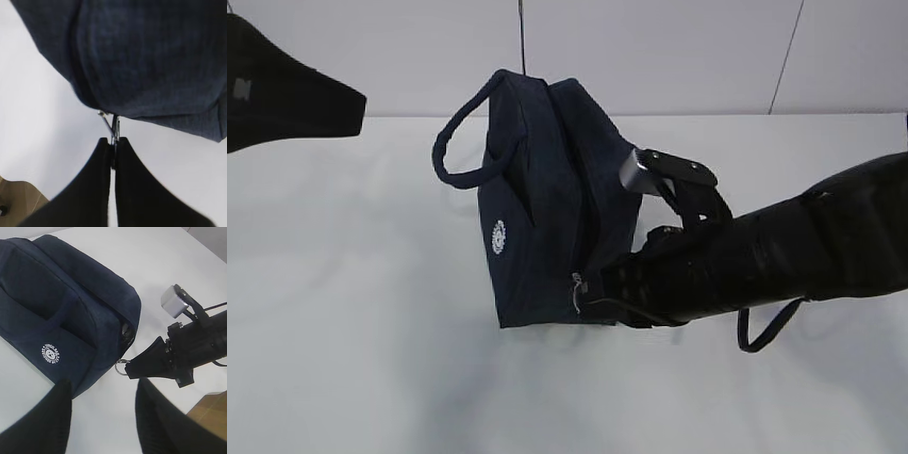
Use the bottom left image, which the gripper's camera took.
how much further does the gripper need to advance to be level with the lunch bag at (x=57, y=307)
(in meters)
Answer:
0.191 meters
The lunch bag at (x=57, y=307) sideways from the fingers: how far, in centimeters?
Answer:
left 5.8 centimeters
